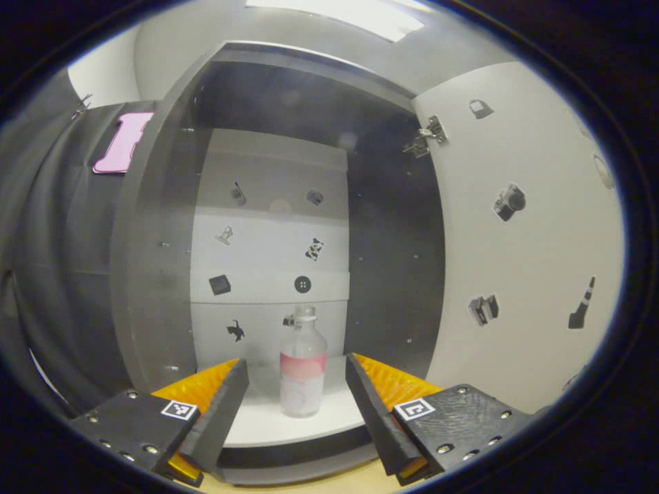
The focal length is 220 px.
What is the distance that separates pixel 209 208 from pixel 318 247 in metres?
0.267

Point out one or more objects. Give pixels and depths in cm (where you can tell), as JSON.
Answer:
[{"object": "clear bottle", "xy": [303, 363]}, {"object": "hinge", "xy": [428, 134], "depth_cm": 30.7}, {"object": "white cabinet floor", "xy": [270, 425]}]

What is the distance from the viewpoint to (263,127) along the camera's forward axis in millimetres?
442

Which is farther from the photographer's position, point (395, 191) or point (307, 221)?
point (307, 221)

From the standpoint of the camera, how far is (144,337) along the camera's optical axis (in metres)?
0.111

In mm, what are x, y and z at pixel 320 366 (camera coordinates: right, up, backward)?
(-5, -176, -245)

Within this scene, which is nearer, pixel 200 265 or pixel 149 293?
pixel 149 293

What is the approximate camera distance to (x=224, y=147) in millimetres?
426

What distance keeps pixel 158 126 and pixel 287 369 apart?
0.331 metres

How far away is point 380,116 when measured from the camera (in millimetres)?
381

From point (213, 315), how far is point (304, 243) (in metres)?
0.269

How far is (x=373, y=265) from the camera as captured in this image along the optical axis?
463 mm

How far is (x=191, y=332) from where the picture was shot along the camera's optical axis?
0.347 meters

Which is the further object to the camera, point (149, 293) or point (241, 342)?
point (241, 342)

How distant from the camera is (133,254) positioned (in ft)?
0.352

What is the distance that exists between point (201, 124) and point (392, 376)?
1.442ft

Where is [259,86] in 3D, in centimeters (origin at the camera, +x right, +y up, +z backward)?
(-11.1, 33.3, -27.9)

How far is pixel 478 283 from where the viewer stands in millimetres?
243
